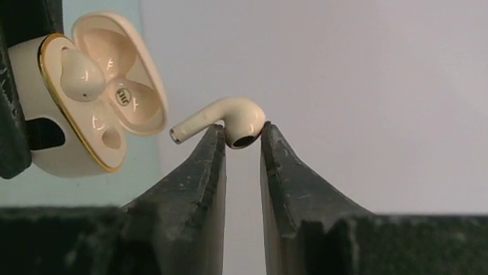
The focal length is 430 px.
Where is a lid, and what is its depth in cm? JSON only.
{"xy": [107, 37], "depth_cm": 14.8}
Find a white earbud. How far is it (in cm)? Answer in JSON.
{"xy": [83, 79], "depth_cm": 13.3}
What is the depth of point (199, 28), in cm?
80.3
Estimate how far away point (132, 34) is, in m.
0.15
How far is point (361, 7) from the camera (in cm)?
73.0
